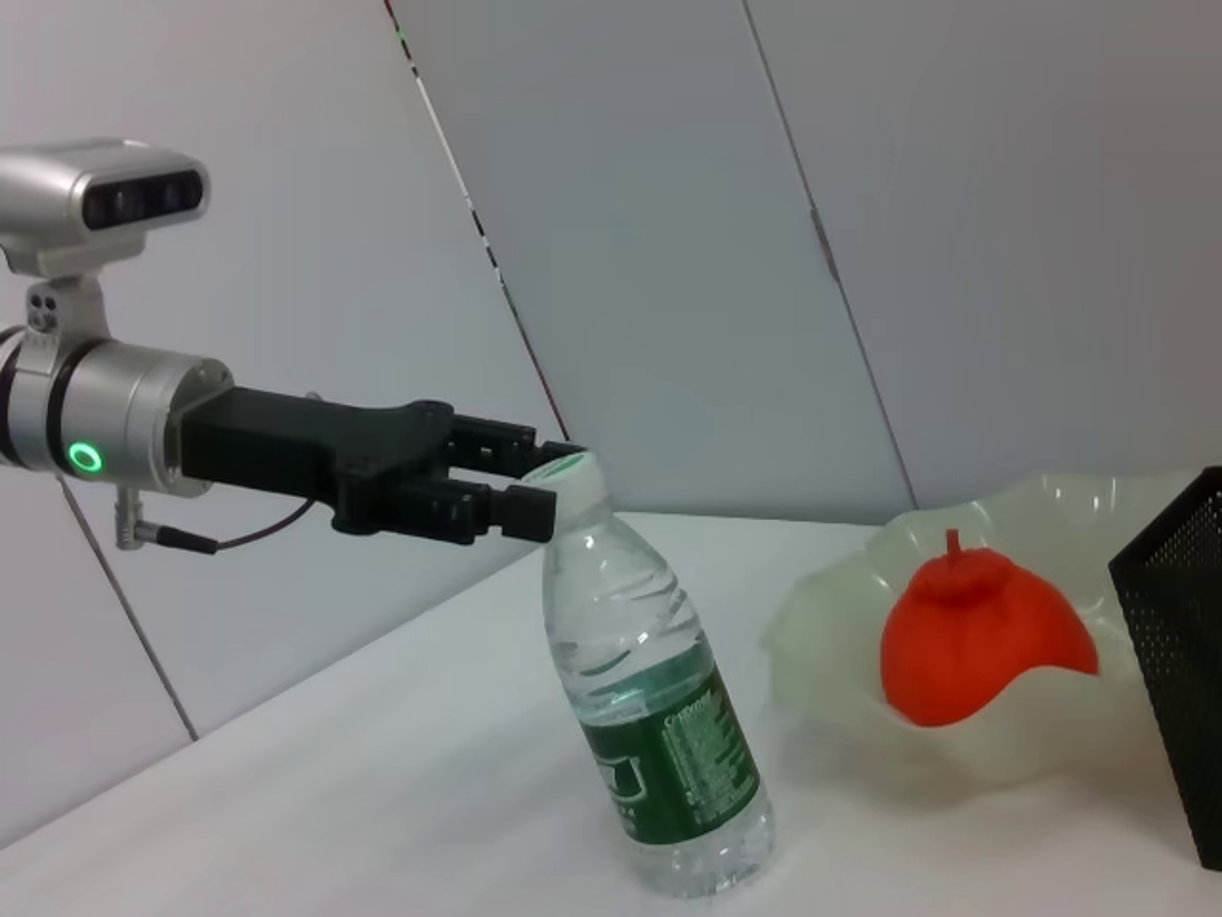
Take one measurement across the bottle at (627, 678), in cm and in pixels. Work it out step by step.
True size ≈ 5.8 cm
Endpoints: (569, 701), (710, 646)
Size in the image = √((710 - 569)² + (701 - 646)²) = 151 px
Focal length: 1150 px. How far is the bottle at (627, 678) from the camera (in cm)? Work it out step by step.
Depth = focal length · true size / size in the image = 1150 · 5.8 / 151 = 44.2 cm
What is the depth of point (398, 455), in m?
0.427
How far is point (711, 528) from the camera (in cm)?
90.6
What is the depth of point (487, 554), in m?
1.029
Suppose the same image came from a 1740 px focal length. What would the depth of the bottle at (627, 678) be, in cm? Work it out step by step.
Depth = focal length · true size / size in the image = 1740 · 5.8 / 151 = 66.8 cm
